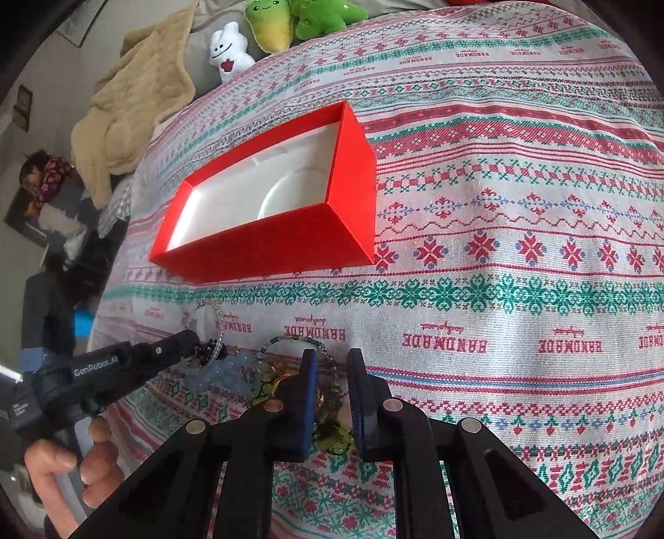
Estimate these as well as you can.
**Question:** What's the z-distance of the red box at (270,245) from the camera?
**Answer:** The camera is 5.3 inches from the red box at (270,245).

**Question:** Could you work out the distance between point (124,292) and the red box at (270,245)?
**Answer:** About 12.0 inches apart.

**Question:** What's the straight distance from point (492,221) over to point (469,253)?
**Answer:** Around 0.9 inches, point to point.

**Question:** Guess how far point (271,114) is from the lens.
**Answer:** 9.6 inches or so.

